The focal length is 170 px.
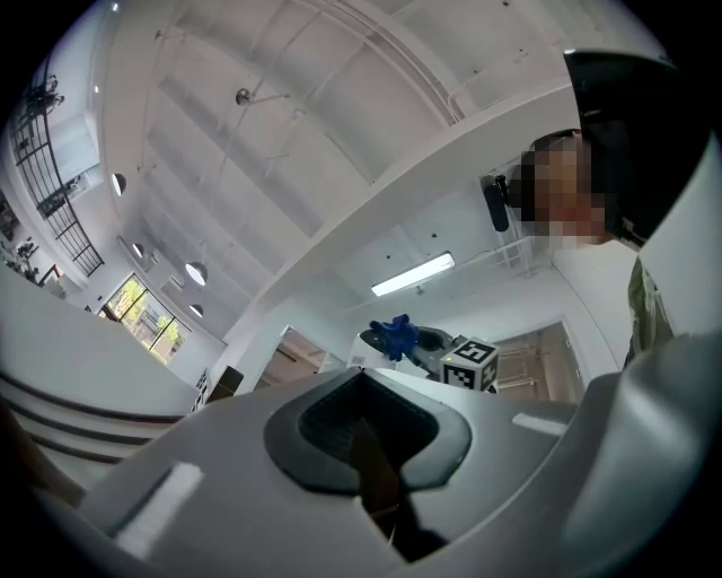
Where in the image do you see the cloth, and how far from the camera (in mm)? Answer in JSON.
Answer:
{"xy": [395, 336], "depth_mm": 320}

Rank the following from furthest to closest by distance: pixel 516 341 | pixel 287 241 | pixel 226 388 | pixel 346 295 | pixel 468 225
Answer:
pixel 346 295 > pixel 287 241 > pixel 468 225 > pixel 516 341 > pixel 226 388

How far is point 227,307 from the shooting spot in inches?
183.53

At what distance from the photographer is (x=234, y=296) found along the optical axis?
4414 millimetres

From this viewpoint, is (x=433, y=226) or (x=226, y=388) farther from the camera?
(x=433, y=226)

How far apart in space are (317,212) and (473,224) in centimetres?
243.2

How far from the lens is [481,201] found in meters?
1.886

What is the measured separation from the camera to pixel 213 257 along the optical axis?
140.70 inches

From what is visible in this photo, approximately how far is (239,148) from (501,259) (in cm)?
453.7

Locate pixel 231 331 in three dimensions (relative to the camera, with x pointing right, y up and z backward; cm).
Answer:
(-322.9, -110.2, -360.3)

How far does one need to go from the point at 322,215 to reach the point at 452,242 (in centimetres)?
215.4

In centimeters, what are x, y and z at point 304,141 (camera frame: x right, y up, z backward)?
(-78.6, 201.4, -186.6)

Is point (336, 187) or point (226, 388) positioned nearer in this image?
point (226, 388)

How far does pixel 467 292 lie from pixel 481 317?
0.538 metres

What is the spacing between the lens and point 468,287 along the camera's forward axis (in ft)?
8.486

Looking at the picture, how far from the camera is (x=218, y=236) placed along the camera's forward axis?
3.176 meters

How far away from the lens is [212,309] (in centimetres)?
441.7

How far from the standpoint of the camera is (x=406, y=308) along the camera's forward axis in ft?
10.690
